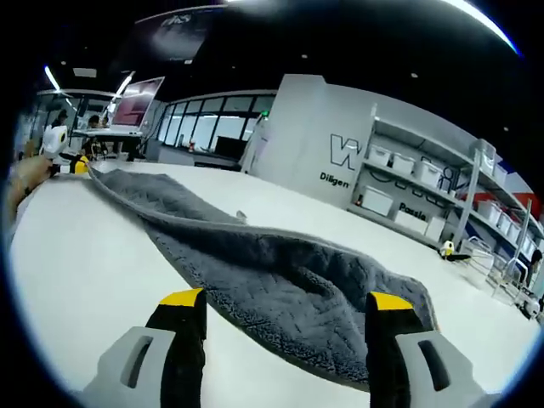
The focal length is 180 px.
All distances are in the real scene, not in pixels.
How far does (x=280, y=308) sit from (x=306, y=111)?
116.16 inches

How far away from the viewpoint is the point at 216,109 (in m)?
4.205

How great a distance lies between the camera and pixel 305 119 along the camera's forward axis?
2571 mm

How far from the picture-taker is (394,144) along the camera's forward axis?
2125mm

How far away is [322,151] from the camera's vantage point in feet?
8.595

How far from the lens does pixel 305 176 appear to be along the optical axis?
2.769m

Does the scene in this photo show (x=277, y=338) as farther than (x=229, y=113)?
No

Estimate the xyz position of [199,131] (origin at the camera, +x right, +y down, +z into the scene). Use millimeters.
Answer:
(-2465, -2369, 4547)

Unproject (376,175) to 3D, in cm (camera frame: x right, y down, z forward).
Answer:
(134.4, -51.5, 230.3)

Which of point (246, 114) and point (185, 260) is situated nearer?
point (185, 260)

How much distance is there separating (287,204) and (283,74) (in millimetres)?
3297

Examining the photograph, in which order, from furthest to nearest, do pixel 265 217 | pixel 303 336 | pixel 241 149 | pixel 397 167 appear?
pixel 241 149, pixel 397 167, pixel 265 217, pixel 303 336

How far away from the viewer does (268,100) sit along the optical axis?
353.6cm

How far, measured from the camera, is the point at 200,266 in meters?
0.164

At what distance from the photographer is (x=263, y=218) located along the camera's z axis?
15.96 inches

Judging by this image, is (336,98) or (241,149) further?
(241,149)

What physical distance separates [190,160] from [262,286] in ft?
8.159

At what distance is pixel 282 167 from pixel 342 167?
3.025ft

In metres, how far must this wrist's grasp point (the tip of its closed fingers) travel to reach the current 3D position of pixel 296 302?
0.045

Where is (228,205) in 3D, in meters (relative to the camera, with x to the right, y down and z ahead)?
(-0.129, -0.015, 0.414)

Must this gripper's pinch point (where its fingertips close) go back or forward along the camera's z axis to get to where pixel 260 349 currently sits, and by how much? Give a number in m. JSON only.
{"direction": "back", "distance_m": 0.029}

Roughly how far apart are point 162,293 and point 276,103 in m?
3.212

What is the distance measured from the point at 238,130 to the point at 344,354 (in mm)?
4511

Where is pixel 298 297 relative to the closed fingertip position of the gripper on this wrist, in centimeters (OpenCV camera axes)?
(0.5, 3.1, 4.0)

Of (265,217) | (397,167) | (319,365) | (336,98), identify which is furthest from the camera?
(336,98)

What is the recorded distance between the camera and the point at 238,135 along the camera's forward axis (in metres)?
3.962

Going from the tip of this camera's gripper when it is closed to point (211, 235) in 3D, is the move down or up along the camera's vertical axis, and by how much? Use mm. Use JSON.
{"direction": "up", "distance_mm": 29}
